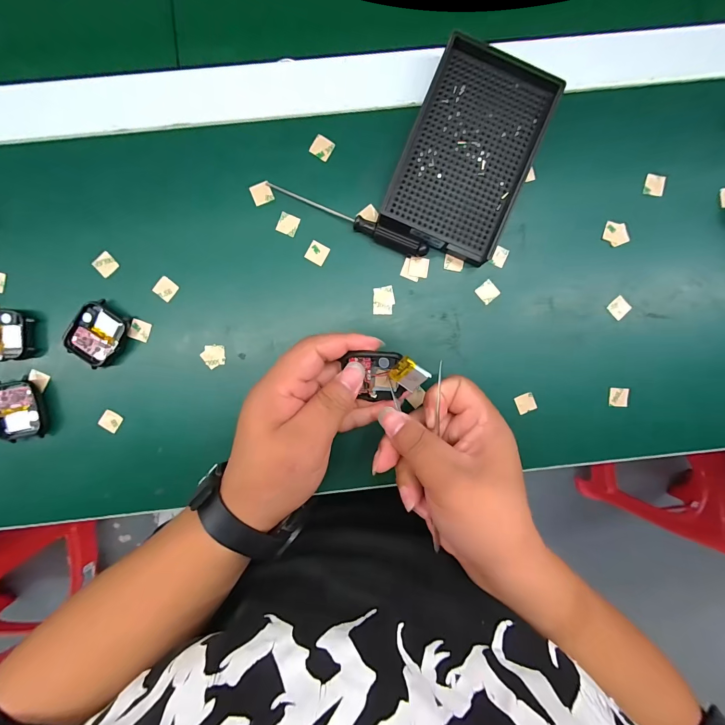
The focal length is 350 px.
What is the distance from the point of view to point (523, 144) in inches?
10.17

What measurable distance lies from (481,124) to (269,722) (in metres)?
0.379

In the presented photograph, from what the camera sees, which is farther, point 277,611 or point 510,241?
point 510,241

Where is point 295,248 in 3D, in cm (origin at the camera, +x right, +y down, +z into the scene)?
(-5.3, -9.0, 27.2)

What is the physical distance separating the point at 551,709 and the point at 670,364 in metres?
0.263

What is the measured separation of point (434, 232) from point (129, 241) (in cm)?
23.8

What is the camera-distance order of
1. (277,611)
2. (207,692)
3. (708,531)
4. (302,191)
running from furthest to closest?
(708,531)
(302,191)
(277,611)
(207,692)

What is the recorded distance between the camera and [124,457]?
280mm

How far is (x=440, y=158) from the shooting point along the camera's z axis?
25.7 cm

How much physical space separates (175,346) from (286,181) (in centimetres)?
15.8

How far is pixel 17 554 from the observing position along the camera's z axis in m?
0.747

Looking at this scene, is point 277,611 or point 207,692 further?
point 277,611

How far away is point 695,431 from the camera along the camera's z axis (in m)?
0.293

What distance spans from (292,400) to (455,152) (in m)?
0.217

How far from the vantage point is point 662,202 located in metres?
0.276

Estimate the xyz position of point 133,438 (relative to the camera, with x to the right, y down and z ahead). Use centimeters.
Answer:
(-18.7, 6.2, 28.2)

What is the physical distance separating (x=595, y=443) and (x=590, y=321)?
0.336 feet

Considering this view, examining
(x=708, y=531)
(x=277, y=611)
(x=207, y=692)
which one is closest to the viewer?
(x=207, y=692)

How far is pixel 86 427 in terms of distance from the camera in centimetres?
27.9

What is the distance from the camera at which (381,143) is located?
26.7cm

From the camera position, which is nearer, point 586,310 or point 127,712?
point 127,712

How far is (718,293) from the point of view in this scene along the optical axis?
284 mm

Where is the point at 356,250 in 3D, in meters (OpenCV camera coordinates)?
(-0.005, -0.088, 0.272)
